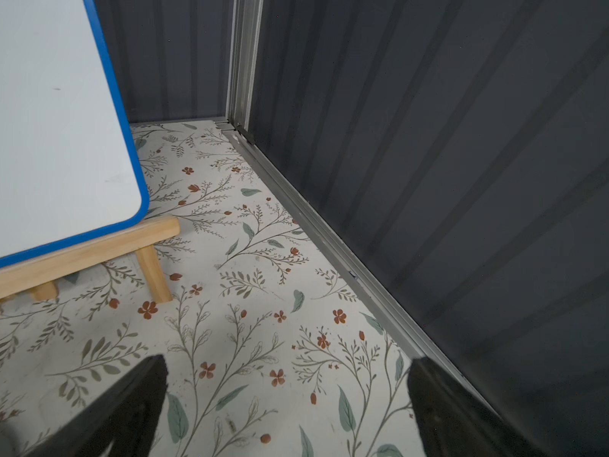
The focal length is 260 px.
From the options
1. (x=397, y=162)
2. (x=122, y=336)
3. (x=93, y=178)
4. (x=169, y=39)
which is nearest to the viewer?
(x=93, y=178)

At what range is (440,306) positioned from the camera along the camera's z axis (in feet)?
1.104

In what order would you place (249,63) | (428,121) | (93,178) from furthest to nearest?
(249,63), (428,121), (93,178)

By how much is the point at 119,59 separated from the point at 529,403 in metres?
0.670

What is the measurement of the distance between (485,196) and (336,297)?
184 mm

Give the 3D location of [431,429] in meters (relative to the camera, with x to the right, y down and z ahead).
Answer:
(0.041, 0.061, 0.087)

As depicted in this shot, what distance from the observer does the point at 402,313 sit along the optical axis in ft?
1.117

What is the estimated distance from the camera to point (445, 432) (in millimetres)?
83

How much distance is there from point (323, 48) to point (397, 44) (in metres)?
0.120

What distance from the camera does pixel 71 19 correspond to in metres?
0.139

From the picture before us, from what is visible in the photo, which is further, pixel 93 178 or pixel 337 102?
pixel 337 102

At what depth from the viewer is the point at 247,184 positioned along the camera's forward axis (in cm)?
40.4

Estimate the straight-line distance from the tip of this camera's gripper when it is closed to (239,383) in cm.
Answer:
15.8

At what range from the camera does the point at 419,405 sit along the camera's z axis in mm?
94

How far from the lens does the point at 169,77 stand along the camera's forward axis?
43.1 cm

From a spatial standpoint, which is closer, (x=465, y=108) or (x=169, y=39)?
(x=465, y=108)

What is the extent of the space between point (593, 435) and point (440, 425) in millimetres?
302

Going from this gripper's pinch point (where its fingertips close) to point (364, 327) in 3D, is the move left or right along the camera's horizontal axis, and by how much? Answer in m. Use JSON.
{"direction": "right", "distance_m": 0.071}

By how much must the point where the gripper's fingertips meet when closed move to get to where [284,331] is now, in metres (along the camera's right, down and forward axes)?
(-0.017, 0.050, 0.169)

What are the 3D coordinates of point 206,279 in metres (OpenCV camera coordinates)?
(-0.108, 0.052, 0.277)

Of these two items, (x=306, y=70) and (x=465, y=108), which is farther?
(x=306, y=70)

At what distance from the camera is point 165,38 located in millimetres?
395

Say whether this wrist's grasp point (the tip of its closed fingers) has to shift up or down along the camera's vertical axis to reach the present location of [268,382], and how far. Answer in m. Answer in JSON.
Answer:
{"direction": "down", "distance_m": 0.079}

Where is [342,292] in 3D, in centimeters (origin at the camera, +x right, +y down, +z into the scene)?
(4.5, 7.3, 31.8)

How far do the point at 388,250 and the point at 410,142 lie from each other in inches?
5.52

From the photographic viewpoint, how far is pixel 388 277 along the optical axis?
38.6 centimetres

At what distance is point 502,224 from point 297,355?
0.770ft
